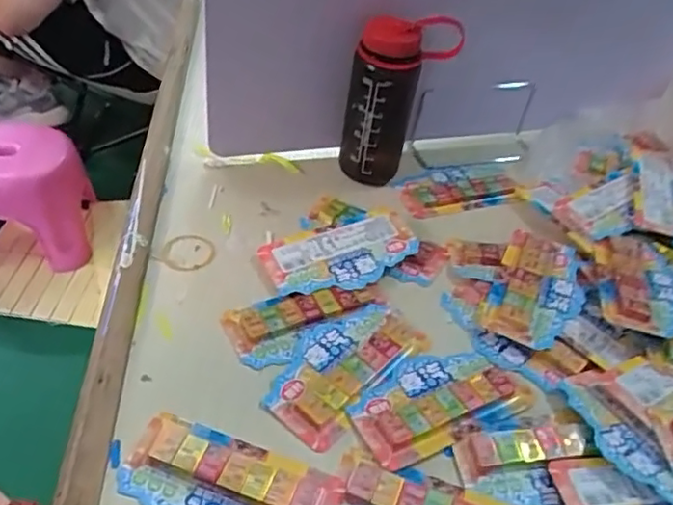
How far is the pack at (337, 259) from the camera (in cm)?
58.7
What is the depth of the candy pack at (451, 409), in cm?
49.0
